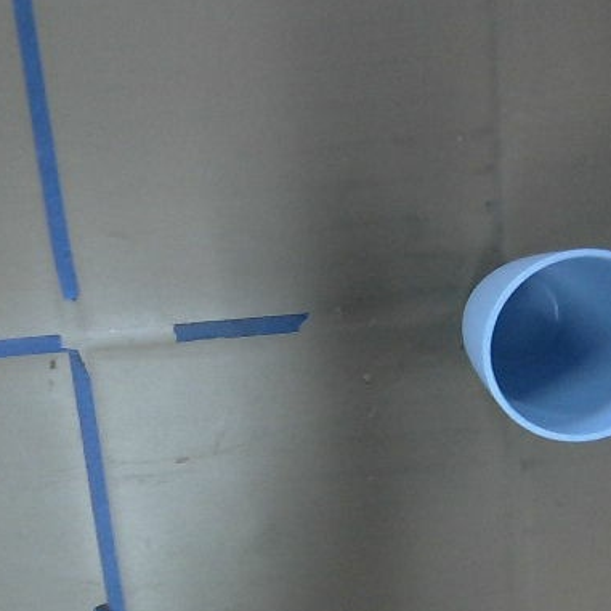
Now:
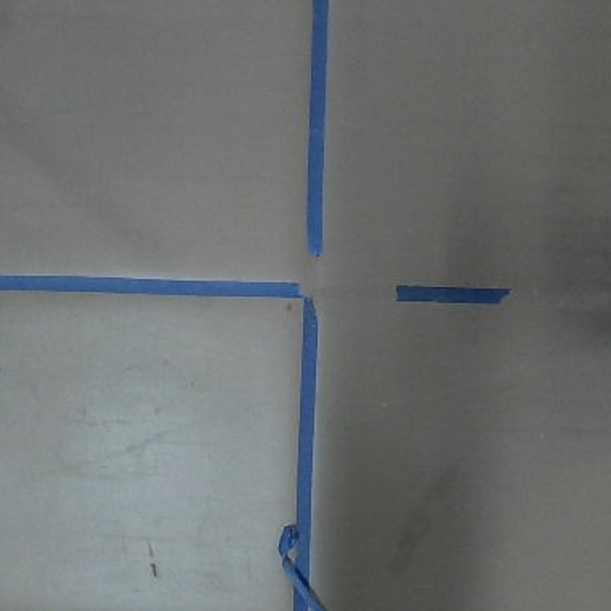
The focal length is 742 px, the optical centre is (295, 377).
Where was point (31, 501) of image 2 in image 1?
out of view
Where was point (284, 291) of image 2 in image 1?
[44, 345]
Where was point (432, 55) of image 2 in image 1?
[168, 36]
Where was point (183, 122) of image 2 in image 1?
out of view
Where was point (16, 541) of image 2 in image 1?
out of view
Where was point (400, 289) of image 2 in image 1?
[178, 328]
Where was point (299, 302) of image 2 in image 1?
[63, 356]
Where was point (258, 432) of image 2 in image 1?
[46, 508]
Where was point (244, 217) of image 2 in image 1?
out of view
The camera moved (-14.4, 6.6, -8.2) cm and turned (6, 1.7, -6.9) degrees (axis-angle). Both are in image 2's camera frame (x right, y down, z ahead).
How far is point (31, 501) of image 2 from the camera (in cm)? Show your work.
In image 1: out of view, so can't triangulate
Depth ≈ 50.9 cm
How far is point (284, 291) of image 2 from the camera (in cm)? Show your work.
In image 1: (44, 345)
Lens distortion: small
With the camera's turn undone = (44, 345) rotated by (-6, -1.7, 6.9) degrees = (21, 391)
Parallax in x = 21 − 284 = -263 px
Pixels from centre = 21 − 295 = -274 px
Depth = (focal length × move right − pixels from centre × move ahead) ÷ parallax = (742 × (-14.4) − (-274) × (-8.2)) ÷ (-263) = (-10684.8 − 2246.8) ÷ (-263) = -12931.6 ÷ (-263) = 49.2 cm
